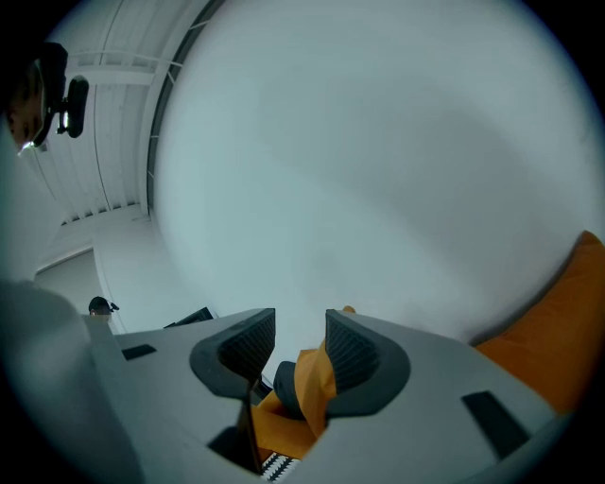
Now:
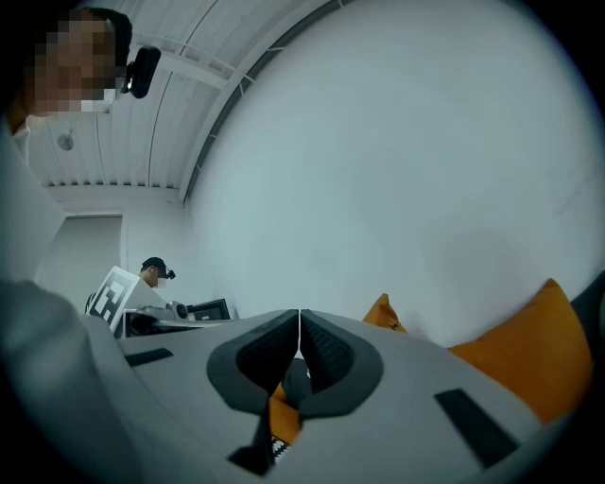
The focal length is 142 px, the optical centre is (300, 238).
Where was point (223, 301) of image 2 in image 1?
[202, 311]
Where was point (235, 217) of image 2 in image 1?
[186, 218]
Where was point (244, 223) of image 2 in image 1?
[194, 222]
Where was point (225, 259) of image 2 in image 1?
[193, 266]
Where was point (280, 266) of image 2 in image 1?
[235, 264]
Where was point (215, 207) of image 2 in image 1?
[170, 212]
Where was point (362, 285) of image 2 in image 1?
[331, 275]
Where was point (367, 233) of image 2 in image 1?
[320, 195]
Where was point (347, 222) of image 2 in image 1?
[290, 187]
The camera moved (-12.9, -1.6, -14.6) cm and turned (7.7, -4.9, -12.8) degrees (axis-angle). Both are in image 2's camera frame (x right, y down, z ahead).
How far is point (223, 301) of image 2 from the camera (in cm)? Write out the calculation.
In image 1: (202, 311)
Lens distortion: too large to triangulate
Estimated depth: about 93.8 cm
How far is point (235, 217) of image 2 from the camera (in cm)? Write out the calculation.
In image 1: (186, 218)
Lens distortion: too large to triangulate
Estimated depth: about 91.7 cm
